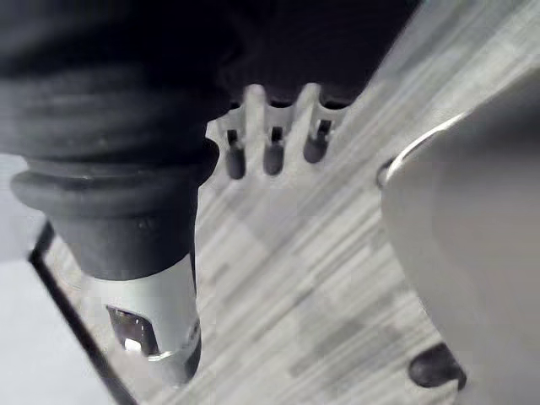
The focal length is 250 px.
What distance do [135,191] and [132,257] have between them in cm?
1.8

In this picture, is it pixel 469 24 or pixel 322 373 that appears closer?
pixel 469 24

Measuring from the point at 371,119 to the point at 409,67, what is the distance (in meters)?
0.109

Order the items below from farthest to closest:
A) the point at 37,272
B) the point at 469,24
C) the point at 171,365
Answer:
1. the point at 37,272
2. the point at 469,24
3. the point at 171,365

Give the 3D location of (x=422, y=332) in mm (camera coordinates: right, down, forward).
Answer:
(318, 240, 502)

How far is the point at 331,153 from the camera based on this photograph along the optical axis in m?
0.547

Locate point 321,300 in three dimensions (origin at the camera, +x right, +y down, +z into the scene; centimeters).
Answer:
(13.5, 20.1, 57.6)

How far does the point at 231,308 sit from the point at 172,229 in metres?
0.665

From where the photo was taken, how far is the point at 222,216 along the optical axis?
0.668m

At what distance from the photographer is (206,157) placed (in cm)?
6.2

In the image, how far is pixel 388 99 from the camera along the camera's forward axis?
0.495 metres

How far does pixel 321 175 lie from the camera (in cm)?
55.9

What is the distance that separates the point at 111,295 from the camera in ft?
0.229

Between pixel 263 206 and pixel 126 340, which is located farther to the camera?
pixel 263 206

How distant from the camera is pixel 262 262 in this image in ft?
2.064

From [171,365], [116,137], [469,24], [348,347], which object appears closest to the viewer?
[116,137]

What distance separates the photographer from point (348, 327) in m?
0.557

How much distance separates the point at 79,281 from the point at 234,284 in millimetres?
666

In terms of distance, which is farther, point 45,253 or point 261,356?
point 45,253

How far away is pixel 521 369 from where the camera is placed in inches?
6.13

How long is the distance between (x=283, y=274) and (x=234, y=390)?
0.369 meters

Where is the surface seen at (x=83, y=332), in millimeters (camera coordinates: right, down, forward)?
(-650, 433, 914)

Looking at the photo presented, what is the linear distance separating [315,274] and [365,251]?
12.3 cm
